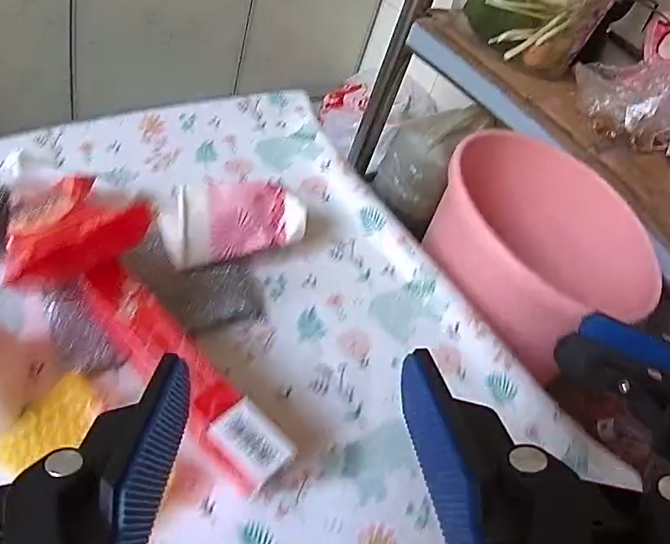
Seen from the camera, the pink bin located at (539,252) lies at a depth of 55.3 cm.
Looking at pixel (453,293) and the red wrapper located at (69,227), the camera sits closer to the red wrapper located at (69,227).
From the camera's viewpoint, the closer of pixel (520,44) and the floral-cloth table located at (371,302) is the floral-cloth table located at (371,302).
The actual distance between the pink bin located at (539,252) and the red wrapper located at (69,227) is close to 49.1 cm.
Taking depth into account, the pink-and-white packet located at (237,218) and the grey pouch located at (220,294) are 4.8 cm apart.
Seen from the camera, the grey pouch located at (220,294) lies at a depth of 30.3 cm.
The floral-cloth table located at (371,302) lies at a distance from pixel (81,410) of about 19.6 cm.
